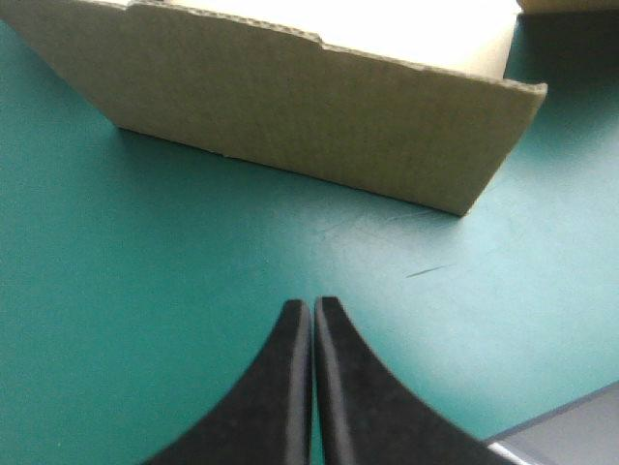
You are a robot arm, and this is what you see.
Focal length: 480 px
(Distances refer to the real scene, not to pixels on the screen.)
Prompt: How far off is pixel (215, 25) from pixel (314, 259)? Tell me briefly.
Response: About 11.8 cm apart.

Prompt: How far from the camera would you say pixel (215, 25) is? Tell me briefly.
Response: 12.8 cm from the camera.

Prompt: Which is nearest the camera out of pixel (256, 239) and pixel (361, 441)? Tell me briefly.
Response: Pixel (361, 441) is closer to the camera.

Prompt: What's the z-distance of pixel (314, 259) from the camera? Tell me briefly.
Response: Close to 21.7 cm.

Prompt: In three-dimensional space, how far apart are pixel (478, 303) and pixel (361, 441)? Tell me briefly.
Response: They're about 15.7 cm apart.

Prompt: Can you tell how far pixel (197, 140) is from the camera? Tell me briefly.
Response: 22.5 cm from the camera.

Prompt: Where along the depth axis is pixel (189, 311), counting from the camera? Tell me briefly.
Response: Somewhere near 21.9 cm.

